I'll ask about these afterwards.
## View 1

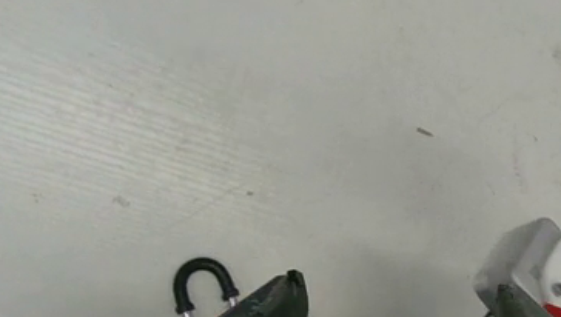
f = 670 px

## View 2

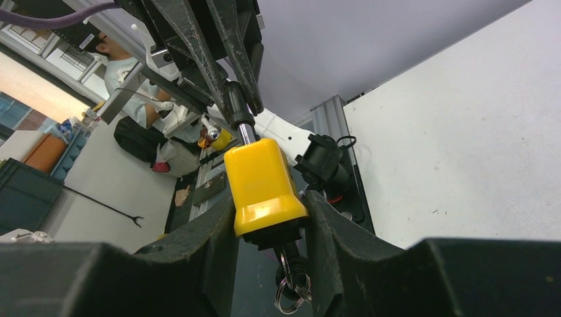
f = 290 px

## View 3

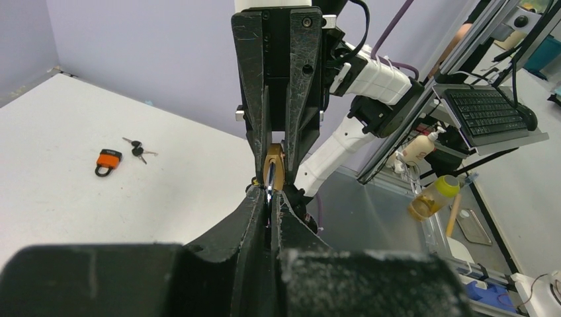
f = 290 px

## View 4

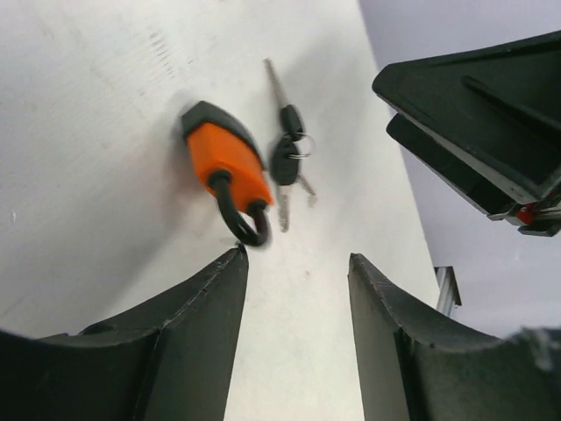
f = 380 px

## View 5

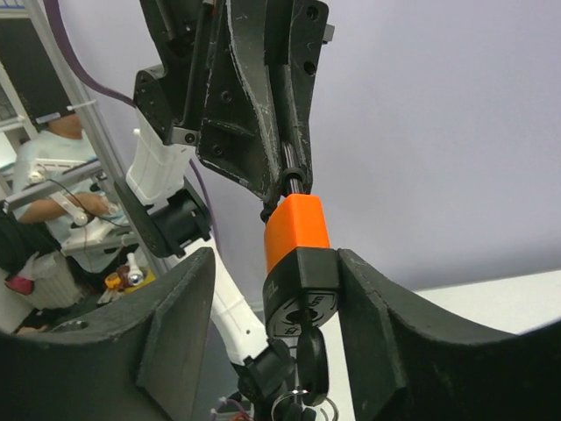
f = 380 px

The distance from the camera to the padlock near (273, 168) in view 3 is 6.9in.
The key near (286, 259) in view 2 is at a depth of 4.6in.
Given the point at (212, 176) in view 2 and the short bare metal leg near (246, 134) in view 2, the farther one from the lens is the point at (212, 176) in view 2.
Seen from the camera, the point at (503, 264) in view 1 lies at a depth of 9.8in.
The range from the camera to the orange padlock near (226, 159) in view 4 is 6.4in.
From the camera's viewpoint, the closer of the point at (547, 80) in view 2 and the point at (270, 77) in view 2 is the point at (547, 80) in view 2.
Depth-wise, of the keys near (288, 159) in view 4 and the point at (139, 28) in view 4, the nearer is the point at (139, 28) in view 4.
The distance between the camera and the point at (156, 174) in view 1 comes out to 15.9in.
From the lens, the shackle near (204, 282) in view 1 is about 15.9in away.
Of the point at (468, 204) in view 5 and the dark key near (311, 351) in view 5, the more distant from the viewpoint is the point at (468, 204) in view 5.
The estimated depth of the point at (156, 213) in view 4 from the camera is 6.9in.
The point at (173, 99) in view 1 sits 16.1in from the camera.
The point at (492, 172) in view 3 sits 100.5in from the camera.
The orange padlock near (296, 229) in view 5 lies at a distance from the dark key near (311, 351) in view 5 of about 1.6in.
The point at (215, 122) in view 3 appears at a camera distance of 37.3in.
